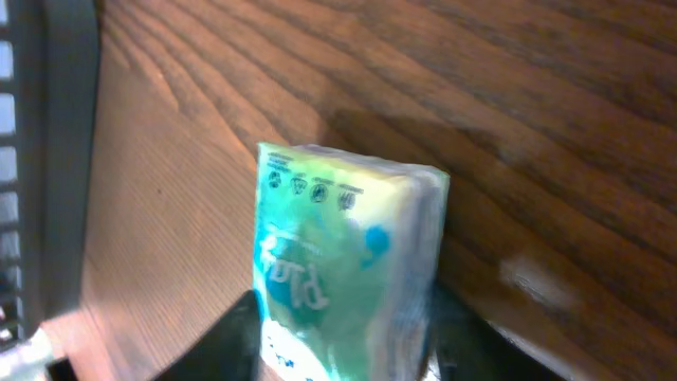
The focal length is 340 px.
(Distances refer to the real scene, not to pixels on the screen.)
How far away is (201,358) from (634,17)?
10.5 centimetres

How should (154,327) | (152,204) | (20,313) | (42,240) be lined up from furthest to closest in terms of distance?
(20,313), (42,240), (154,327), (152,204)

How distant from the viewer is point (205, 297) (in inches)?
7.32

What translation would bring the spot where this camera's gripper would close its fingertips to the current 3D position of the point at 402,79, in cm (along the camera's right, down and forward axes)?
(2.0, -6.7, 0.5)

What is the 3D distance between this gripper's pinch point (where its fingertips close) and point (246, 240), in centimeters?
7.4

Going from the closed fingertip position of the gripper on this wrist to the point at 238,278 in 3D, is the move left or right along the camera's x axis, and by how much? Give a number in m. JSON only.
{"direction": "left", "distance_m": 0.046}

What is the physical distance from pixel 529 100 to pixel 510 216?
0.094 feet

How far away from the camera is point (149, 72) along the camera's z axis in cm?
19.3

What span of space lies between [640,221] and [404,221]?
49mm

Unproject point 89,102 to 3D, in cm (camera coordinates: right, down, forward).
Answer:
(-17.6, -6.2, 24.4)

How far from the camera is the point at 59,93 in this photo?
22.5 cm

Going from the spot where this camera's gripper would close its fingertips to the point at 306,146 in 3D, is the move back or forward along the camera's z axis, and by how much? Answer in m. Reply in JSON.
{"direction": "forward", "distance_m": 0.020}

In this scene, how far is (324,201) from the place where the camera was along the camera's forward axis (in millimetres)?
80

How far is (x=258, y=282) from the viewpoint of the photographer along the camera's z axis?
96 mm

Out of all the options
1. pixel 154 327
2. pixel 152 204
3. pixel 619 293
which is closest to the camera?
pixel 619 293

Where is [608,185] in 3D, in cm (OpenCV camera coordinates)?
(5.9, -0.1, 7.4)

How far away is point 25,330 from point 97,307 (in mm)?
71

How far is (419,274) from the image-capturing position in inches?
3.33

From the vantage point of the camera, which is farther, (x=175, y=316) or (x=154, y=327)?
(x=154, y=327)

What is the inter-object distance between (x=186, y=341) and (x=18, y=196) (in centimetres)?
16.1

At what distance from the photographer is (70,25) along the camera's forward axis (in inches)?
8.44

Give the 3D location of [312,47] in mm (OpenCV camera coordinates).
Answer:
(-8, -49, 119)

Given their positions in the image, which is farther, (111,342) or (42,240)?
(111,342)

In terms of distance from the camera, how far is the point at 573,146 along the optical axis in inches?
3.01

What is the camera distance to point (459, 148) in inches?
3.63

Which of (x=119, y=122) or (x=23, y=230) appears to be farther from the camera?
(x=23, y=230)

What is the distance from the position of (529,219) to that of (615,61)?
0.038 meters
